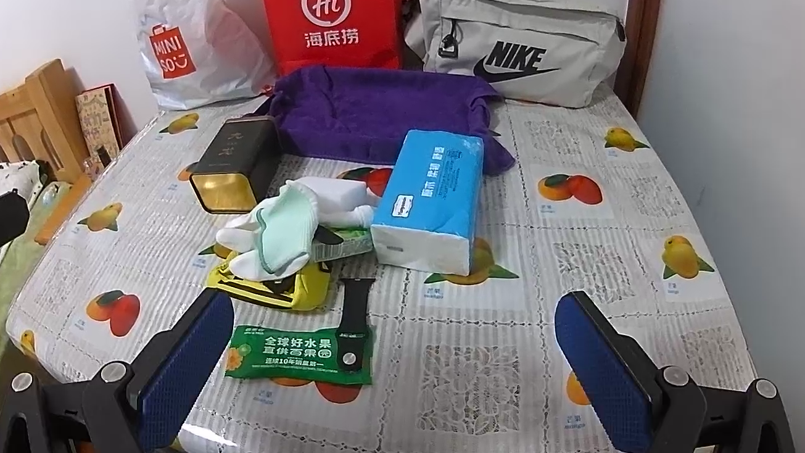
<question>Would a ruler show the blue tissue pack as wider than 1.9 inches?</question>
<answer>Yep.</answer>
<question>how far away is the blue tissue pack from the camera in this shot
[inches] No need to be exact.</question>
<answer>It's 13 inches away.</answer>
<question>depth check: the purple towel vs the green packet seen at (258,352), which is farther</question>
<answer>Farther: the purple towel</answer>
